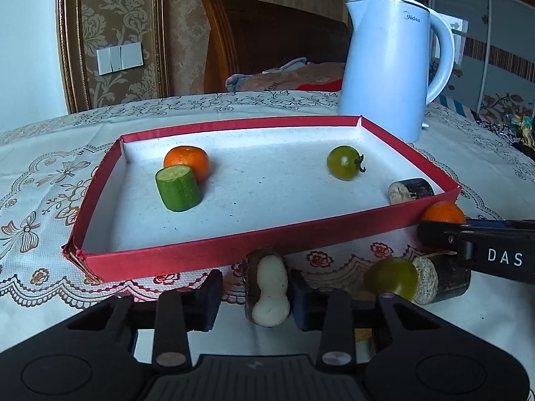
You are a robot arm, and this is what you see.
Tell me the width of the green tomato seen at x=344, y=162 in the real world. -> 3.4 centimeters
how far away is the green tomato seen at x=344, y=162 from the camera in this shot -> 26.3 centimeters
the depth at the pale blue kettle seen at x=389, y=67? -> 34.5 centimeters
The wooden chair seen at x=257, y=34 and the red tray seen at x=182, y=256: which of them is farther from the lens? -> the wooden chair
